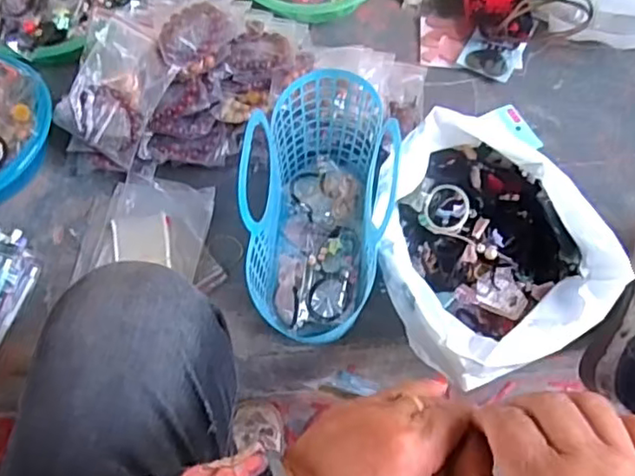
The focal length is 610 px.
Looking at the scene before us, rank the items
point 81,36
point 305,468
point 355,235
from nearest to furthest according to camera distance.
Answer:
1. point 305,468
2. point 355,235
3. point 81,36

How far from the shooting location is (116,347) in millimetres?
431

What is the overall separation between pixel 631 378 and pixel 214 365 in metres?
0.389

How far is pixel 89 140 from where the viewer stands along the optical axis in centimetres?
75.3

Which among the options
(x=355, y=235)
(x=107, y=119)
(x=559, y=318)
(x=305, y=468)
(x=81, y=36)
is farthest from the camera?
(x=81, y=36)

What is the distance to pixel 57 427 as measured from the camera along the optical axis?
0.411m

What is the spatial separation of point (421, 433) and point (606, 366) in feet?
1.444

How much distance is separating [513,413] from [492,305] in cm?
37.9

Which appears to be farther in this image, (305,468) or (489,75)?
(489,75)

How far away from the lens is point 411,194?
66.3cm

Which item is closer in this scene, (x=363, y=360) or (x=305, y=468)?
(x=305, y=468)

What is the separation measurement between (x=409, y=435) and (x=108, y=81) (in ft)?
2.009

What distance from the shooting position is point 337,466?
0.938 ft

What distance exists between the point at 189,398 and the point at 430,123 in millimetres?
367

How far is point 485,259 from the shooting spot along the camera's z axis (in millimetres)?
667

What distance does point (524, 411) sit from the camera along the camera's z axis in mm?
289

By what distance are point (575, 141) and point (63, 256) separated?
0.663m

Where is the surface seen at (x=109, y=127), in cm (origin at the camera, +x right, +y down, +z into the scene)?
(-25.3, -13.6, 74.3)

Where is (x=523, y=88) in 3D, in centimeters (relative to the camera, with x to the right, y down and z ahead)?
(28.4, -20.7, 83.2)

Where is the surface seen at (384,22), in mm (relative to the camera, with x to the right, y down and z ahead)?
(100, -318, 891)

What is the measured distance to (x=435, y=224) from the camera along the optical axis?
2.215 feet

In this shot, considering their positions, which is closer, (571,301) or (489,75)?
(571,301)

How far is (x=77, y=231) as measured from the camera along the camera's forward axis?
29.64 inches
